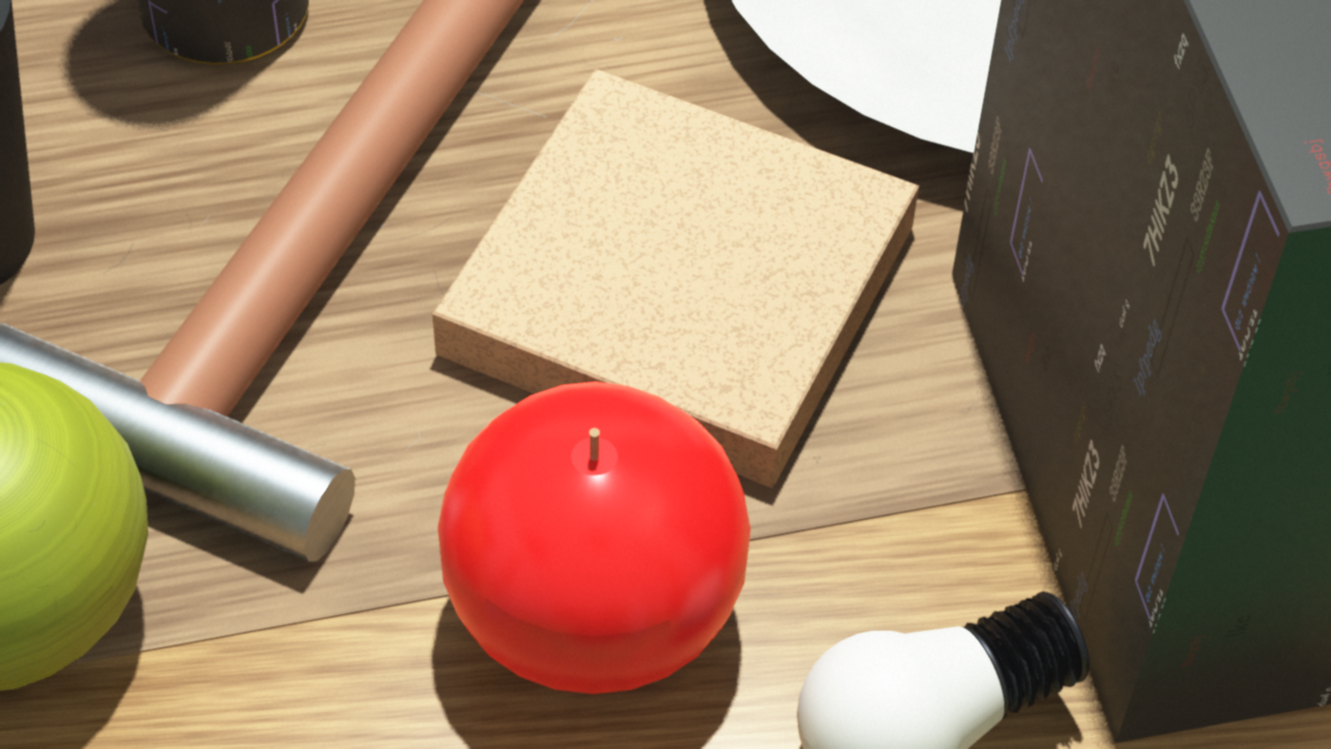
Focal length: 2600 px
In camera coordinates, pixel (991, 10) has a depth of 82 centimeters.
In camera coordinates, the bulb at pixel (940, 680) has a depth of 64 centimeters.
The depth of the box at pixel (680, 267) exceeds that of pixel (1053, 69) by 10 centimeters.
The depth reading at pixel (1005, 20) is 67 centimeters.
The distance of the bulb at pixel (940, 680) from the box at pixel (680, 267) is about 16 centimeters.
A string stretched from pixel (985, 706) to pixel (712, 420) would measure 11 centimeters.
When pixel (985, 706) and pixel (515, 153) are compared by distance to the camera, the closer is pixel (985, 706).
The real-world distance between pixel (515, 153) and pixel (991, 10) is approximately 16 centimeters.
